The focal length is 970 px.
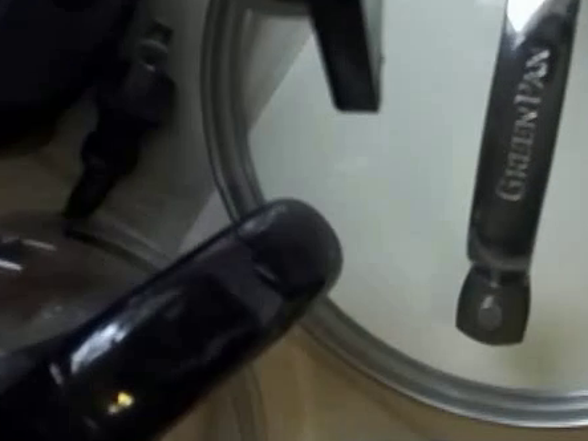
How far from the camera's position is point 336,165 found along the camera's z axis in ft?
0.808

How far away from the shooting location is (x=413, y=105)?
9.38 inches

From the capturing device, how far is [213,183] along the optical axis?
25.7cm

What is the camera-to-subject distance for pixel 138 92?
0.815ft

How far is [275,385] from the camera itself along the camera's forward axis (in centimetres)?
25.5

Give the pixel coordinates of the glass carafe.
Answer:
(0, 322)

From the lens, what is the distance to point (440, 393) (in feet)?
0.787

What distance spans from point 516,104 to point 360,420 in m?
0.100

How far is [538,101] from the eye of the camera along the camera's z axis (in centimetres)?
18.9

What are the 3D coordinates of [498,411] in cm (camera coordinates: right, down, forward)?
(5.0, 4.7, 23.5)

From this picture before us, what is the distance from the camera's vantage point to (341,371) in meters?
0.249

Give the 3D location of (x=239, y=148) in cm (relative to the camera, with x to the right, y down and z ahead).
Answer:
(-1.3, -1.9, 25.4)
